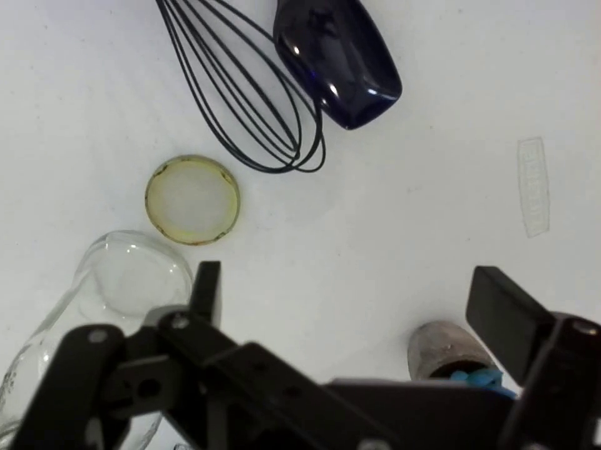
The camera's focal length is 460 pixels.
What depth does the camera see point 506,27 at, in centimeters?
28.9 centimeters
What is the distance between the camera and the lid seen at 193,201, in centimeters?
32.6 centimeters
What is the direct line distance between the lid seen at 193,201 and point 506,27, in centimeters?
22.9 centimeters
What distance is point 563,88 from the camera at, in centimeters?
30.9 centimeters
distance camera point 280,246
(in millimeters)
347 millimeters
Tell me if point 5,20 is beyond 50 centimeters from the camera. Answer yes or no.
no
